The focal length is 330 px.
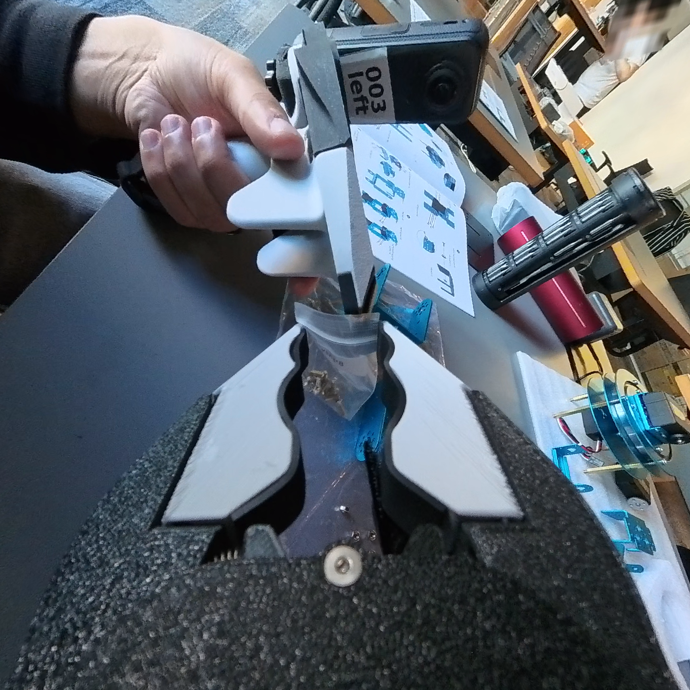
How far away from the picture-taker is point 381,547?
199mm

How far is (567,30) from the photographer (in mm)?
3168

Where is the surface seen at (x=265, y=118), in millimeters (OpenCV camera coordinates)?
(-34, -97, 146)

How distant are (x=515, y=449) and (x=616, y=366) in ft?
13.62

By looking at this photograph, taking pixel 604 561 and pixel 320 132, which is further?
pixel 320 132

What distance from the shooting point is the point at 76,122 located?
18.9 cm

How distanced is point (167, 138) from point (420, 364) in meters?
0.17

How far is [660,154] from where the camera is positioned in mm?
4405

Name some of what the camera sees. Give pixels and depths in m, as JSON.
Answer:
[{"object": "black bit holder", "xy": [563, 239], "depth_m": 0.354}, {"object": "red cylinder", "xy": [567, 307], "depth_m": 0.494}, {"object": "white foam tray", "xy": [546, 407], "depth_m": 0.394}, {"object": "printed instruction sheet", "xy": [416, 205], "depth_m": 0.428}]

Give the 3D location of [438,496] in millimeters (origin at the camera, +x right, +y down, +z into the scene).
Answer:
(19, 31, 64)

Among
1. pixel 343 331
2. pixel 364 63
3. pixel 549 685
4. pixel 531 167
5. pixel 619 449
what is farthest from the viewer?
pixel 531 167

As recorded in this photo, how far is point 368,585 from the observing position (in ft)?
0.16

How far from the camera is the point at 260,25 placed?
2.04 metres

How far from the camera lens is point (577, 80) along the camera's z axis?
3.51 metres

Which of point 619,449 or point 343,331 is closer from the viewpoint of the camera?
point 343,331

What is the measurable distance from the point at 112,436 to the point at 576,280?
616 mm

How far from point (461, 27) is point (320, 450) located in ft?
0.81

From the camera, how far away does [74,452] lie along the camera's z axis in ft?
0.46
